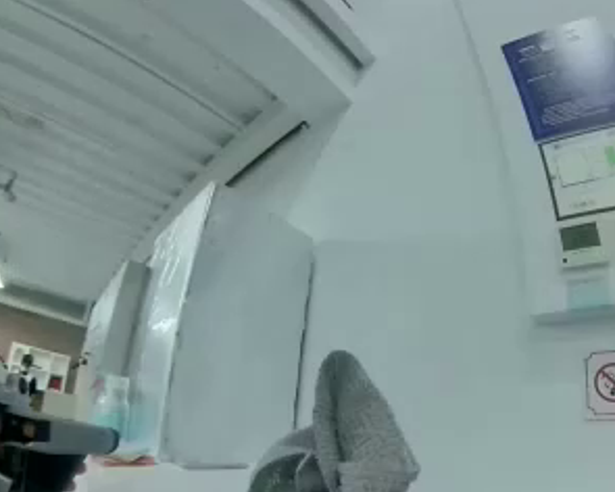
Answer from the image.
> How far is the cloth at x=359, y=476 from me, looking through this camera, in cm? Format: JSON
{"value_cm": 7.9}
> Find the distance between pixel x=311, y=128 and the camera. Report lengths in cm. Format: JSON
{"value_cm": 153.1}
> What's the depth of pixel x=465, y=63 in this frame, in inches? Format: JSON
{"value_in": 39.0}
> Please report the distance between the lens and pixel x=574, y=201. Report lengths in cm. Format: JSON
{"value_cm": 48.1}
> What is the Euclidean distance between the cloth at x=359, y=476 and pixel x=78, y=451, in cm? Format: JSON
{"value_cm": 29.5}
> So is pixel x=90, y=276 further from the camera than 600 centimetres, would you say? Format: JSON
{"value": false}
